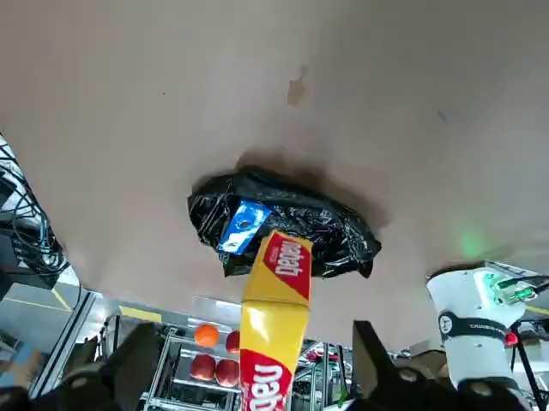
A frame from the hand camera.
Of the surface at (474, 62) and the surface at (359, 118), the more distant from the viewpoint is the surface at (359, 118).
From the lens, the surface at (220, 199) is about 59.1cm away.
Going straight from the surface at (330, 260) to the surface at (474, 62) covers 43.3cm.
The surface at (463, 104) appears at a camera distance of 43.6cm.
